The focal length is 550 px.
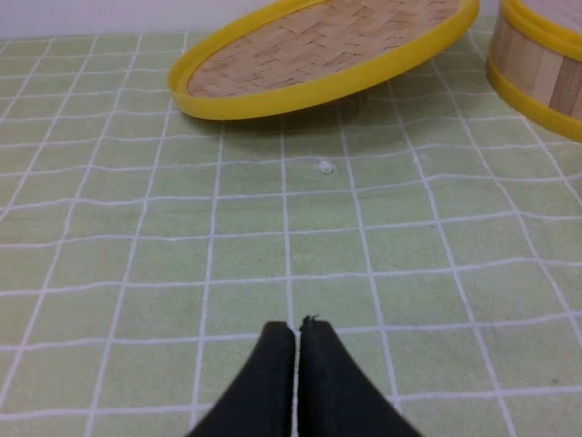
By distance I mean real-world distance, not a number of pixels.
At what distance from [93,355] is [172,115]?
0.762 ft

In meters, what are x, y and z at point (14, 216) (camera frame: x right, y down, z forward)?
(-0.181, -0.001, 0.358)

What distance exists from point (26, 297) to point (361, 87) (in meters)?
0.237

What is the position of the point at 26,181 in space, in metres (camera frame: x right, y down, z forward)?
(-0.187, -0.026, 0.386)

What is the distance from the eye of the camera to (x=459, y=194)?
0.363 meters

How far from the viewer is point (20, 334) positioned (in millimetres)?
287

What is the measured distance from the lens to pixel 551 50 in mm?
393

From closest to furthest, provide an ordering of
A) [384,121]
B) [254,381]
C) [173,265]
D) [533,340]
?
1. [254,381]
2. [533,340]
3. [173,265]
4. [384,121]

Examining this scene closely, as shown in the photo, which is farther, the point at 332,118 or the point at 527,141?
the point at 332,118

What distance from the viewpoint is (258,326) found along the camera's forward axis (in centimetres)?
29.0

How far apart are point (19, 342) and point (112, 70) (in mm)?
307

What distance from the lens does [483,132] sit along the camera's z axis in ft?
1.380

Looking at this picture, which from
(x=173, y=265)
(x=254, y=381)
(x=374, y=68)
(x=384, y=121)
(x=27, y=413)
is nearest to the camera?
(x=254, y=381)

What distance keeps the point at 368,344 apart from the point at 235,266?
0.302ft

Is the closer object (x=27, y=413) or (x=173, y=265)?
(x=27, y=413)

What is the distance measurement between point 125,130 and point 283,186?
14.5 cm

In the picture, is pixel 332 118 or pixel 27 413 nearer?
pixel 27 413

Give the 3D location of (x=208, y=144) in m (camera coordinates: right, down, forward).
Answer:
(-0.063, -0.056, 0.418)

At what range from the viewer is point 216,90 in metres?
0.457

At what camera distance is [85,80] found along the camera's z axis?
500 mm

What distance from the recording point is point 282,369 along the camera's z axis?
0.092 metres

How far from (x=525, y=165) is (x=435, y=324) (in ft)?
0.535

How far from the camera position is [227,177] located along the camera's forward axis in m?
0.387
